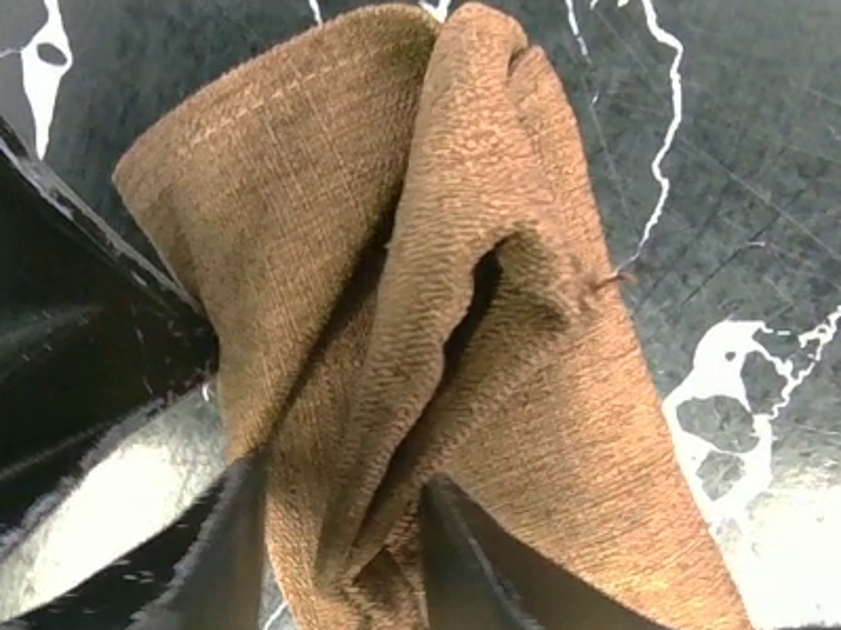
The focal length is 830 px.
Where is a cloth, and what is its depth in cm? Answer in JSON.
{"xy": [369, 201], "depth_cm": 13.9}
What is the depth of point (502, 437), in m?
0.15
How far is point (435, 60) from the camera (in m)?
0.13
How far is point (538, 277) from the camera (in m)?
0.14
